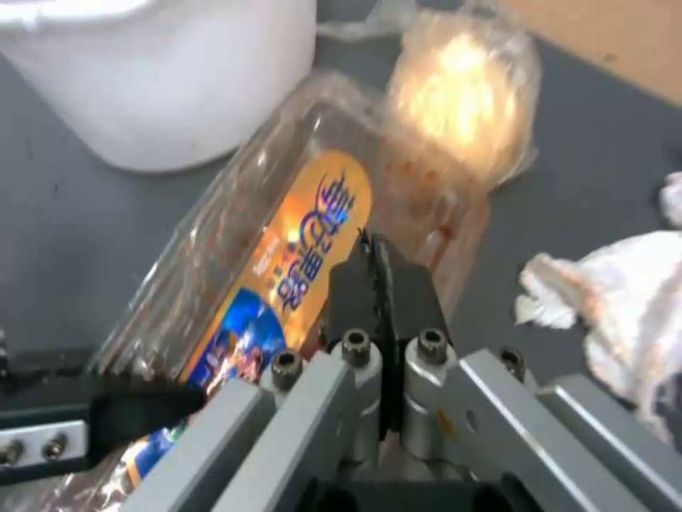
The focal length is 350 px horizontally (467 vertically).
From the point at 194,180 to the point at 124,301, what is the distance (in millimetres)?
70

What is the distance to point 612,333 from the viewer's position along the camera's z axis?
141 mm

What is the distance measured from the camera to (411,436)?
9.3cm

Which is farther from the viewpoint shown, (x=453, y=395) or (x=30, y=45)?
(x=30, y=45)

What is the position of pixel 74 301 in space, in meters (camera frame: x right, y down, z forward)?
(-0.149, 0.022, 0.191)

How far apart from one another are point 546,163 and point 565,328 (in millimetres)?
80

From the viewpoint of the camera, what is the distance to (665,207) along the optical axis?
171 mm

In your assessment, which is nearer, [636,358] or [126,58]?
[636,358]

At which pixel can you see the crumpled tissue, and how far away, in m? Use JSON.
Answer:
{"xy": [625, 299], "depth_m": 0.143}

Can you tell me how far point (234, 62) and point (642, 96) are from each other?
25.0cm

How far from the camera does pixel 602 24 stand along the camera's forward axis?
0.842 ft

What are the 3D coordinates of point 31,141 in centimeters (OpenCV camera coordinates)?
(-24.7, -6.4, 27.4)

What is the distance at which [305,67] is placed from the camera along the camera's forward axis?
25.0 cm

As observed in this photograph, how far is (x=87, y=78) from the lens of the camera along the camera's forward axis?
0.580 feet

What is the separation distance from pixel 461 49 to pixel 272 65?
0.114 m

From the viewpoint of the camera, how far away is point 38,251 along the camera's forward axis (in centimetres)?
21.4

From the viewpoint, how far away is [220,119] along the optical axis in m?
0.211
